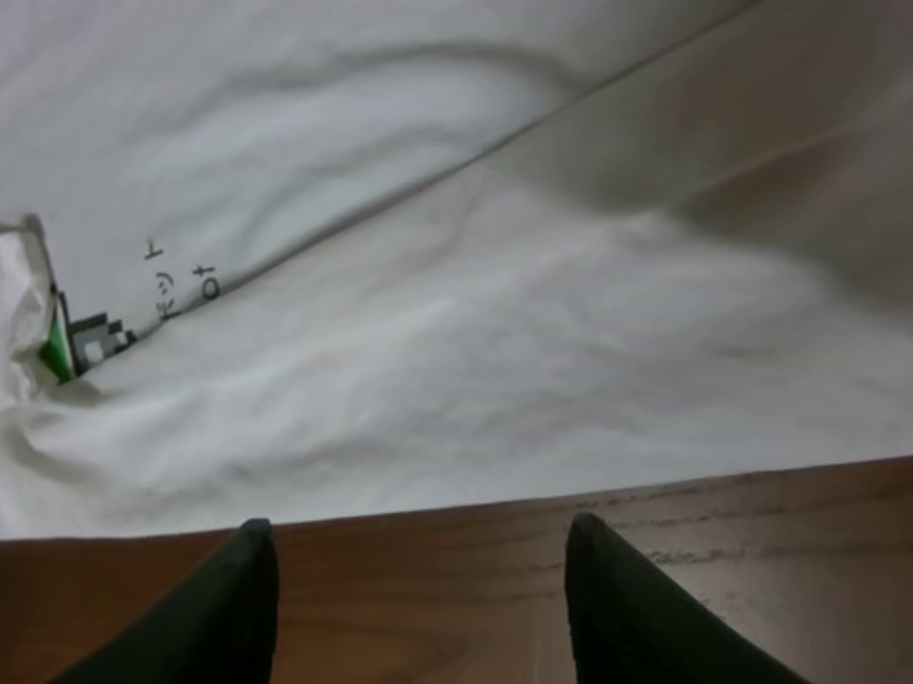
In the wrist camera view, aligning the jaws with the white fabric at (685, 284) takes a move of 7.4 cm right and 1.5 cm up.
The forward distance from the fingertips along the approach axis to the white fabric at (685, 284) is 9.0 cm.
